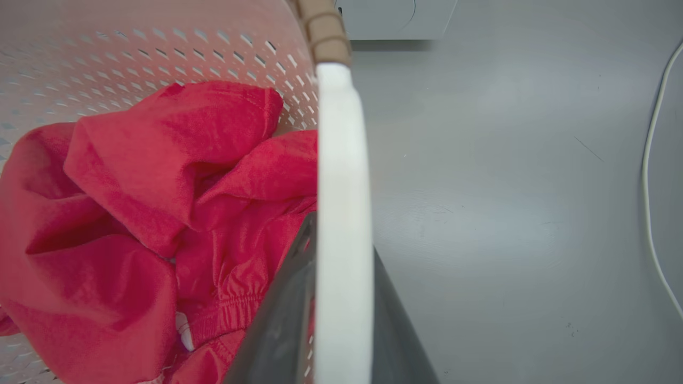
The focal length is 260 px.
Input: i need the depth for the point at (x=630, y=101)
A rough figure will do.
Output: roughly 19 centimeters
